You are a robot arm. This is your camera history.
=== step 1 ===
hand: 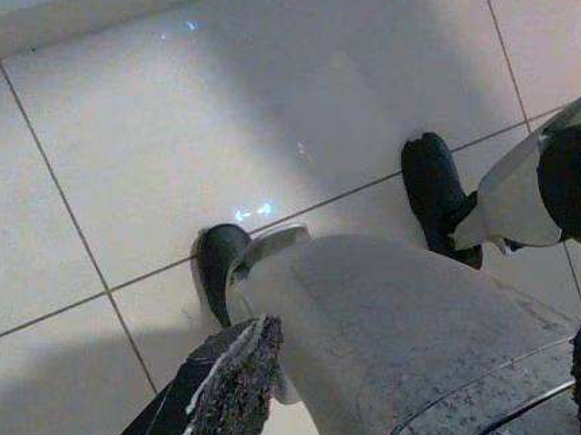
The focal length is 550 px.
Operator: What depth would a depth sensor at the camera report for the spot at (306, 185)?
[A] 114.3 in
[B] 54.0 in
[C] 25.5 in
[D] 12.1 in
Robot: C
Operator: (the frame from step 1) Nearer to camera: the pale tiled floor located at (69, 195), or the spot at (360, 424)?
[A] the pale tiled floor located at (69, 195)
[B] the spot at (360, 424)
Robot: B
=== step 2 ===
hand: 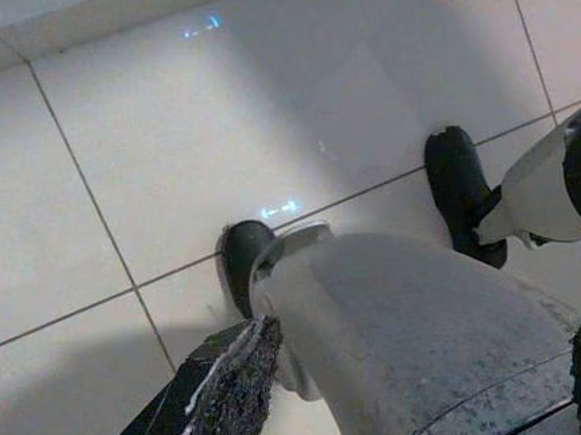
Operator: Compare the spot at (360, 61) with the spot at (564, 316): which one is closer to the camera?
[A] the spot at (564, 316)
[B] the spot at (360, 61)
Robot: A
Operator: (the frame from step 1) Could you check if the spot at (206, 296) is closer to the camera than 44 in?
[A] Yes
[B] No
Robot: A
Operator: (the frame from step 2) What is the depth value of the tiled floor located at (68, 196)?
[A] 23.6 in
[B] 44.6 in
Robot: A
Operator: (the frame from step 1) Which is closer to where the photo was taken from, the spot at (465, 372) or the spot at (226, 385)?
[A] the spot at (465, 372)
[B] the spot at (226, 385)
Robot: B
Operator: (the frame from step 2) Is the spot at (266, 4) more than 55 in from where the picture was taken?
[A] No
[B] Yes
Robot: A
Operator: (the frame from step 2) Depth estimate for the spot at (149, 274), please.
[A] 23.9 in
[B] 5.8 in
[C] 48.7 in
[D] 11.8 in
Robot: A
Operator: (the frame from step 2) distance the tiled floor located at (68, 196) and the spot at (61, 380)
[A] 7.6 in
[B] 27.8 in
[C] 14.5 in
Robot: A
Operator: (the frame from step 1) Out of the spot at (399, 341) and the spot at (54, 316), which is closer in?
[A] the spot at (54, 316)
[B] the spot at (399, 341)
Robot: B
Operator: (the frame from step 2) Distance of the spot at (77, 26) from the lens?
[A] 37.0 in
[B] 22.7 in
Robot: B
